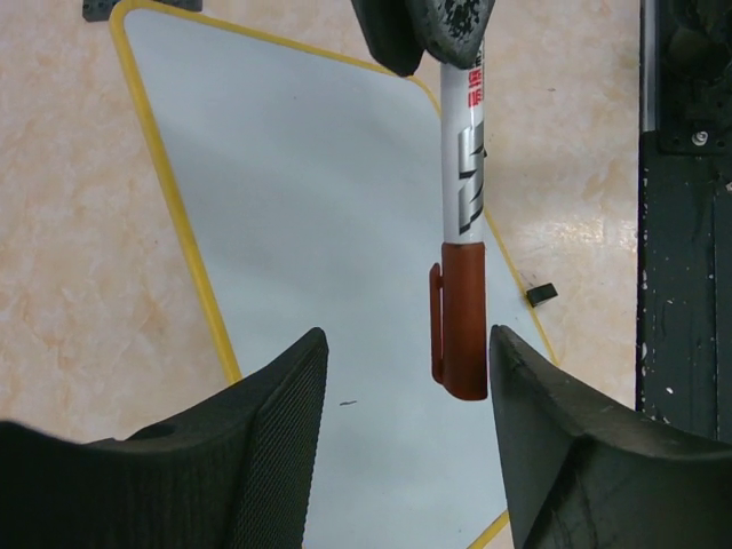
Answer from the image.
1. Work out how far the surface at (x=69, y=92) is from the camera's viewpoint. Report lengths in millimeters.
546 millimeters
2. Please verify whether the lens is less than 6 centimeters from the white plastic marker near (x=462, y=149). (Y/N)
N
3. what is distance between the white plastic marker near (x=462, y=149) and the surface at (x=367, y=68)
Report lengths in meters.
0.324 meters
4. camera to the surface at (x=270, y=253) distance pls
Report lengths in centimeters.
26.3 centimeters
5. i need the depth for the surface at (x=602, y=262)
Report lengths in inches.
17.2 inches
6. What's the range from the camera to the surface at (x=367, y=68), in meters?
0.406 meters
